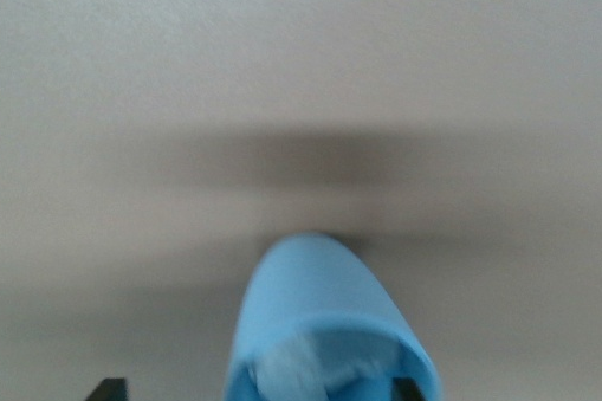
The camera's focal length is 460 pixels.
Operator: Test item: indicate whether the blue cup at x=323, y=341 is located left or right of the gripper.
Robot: right
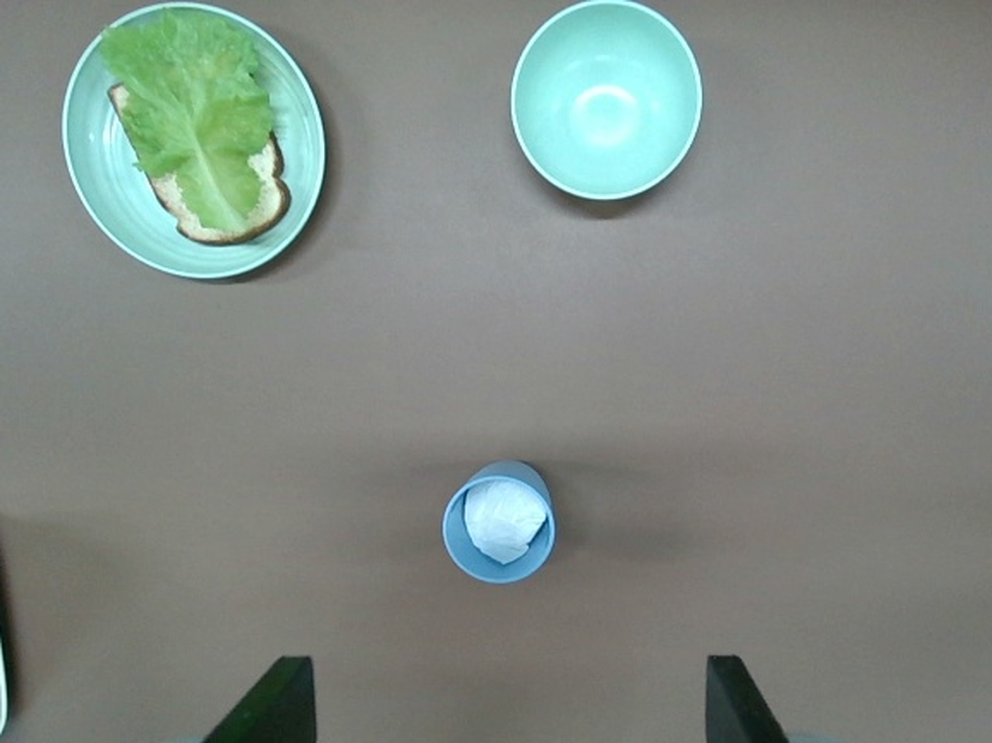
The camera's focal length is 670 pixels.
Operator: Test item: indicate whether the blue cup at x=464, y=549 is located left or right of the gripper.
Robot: left
